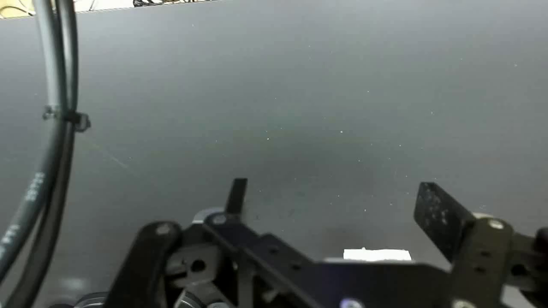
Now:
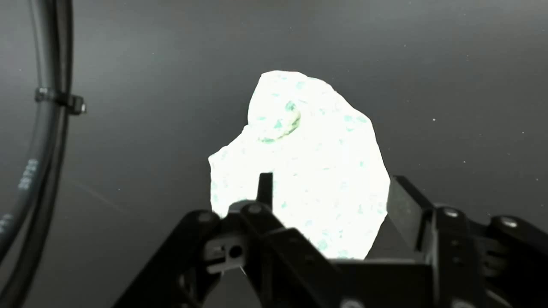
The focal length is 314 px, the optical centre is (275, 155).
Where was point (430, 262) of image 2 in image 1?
on the gripper
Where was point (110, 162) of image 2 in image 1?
[123, 138]
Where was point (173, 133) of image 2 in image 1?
[165, 123]
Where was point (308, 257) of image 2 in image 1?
on the gripper
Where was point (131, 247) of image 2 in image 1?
[136, 193]
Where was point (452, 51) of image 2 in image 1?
[357, 87]
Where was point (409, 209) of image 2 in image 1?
on the gripper
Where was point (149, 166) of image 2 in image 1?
[148, 143]
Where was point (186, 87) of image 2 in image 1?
[174, 93]
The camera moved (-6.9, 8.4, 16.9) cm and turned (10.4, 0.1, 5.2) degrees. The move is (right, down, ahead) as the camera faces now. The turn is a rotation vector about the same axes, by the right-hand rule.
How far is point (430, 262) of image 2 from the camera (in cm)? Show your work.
Same point in image 1: it moves with the camera, so can't triangulate
Depth by eye ≈ 10.2 cm
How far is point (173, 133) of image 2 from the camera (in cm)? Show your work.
Same point in image 1: (165, 123)
Lens distortion: small
With the camera's turn undone = (165, 123) rotated by (-10.4, -0.1, -5.2) degrees = (164, 190)
Parallax in y = 190 - 133 = 57 px
Pixels from centre = 190 - 155 = 35 px
Depth = (focal length * move down - pixels from centre * move ahead) / parallax = (314 * 8.4 - 35 * 16.9) / 57 = (2637.6 - 591.5) / 57 = 2046.1 / 57 = 35.9 cm
